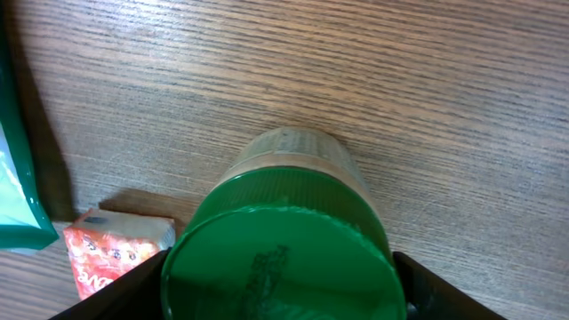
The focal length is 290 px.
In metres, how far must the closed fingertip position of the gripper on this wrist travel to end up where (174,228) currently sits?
0.099

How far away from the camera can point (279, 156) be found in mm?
96

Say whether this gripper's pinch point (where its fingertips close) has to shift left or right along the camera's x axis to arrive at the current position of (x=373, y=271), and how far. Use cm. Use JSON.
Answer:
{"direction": "right", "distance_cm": 2.1}

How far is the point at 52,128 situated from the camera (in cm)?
15.9

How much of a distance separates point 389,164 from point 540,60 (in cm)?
7.7

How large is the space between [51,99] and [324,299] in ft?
0.565

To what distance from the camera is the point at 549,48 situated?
0.122m

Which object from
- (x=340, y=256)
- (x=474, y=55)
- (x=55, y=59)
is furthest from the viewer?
(x=55, y=59)

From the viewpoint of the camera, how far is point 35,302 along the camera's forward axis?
20.8cm

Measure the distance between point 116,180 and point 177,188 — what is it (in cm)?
3.6

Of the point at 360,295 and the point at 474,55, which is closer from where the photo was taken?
the point at 360,295

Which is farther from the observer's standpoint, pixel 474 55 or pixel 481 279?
pixel 481 279

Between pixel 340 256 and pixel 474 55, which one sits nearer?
pixel 340 256

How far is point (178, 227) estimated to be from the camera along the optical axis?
0.172 meters

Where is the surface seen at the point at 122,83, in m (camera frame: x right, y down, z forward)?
(-0.082, -0.039, 0.147)

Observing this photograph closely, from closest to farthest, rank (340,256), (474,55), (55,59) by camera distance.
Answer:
(340,256) → (474,55) → (55,59)

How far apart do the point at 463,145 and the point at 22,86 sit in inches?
9.05

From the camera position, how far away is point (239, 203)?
0.223 feet

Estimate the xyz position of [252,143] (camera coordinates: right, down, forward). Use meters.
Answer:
(-0.013, -0.008, 0.136)

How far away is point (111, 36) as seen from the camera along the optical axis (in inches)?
5.48

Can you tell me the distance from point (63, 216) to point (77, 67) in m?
0.095

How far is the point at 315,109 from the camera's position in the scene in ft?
0.461

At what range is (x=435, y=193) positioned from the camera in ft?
0.486

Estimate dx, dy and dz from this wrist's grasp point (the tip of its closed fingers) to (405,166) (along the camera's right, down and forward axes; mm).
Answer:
(63, -31, 50)

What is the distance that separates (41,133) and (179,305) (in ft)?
0.489

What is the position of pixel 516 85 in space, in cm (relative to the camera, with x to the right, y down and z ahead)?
(10.5, -3.3, 12.8)

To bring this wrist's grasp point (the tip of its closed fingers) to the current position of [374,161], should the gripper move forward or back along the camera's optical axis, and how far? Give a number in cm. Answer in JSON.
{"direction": "forward", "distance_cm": 5.1}
